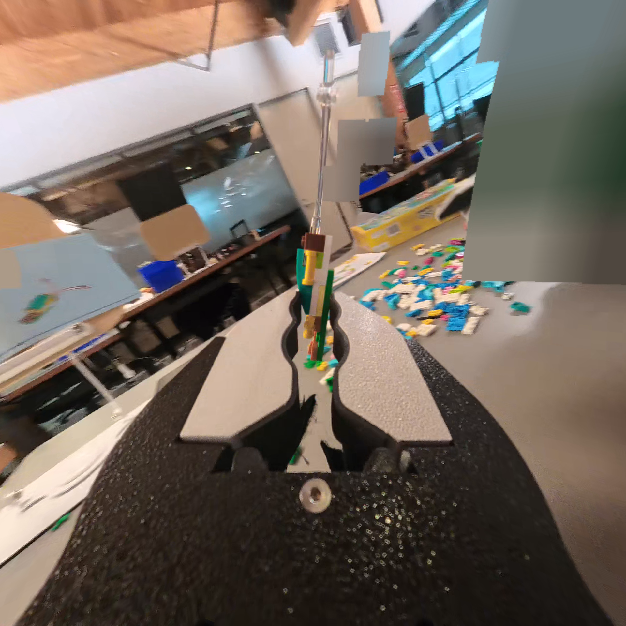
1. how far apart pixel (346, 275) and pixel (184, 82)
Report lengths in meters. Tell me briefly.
It's about 4.24 m.
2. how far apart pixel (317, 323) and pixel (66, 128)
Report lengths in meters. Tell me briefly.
It's about 4.33 m.
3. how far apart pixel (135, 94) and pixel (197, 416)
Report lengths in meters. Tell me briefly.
It's about 4.48 m.
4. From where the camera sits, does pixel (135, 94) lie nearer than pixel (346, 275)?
No.
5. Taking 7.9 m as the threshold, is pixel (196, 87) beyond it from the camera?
No.
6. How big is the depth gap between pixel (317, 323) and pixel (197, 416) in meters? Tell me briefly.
Looks like 0.07 m.
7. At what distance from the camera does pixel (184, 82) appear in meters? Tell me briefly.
3.28 m, roughly.
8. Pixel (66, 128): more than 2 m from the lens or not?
Yes.
